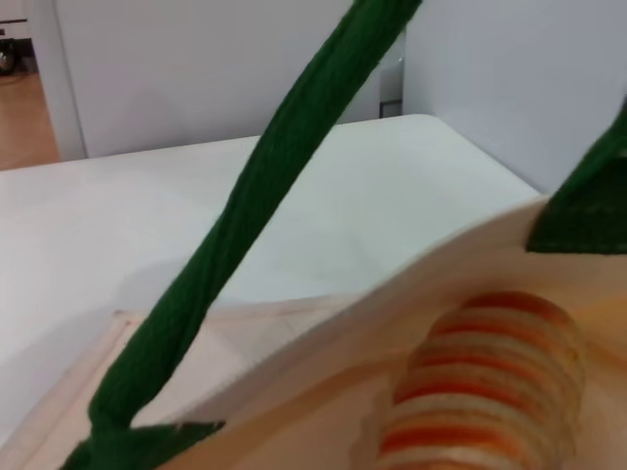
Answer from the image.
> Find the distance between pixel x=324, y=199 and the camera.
About 0.557 meters.
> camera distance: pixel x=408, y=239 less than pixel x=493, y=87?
Yes.
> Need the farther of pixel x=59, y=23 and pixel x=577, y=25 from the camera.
Pixel x=59, y=23.
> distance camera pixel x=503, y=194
About 0.561 meters.
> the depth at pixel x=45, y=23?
About 0.583 meters.
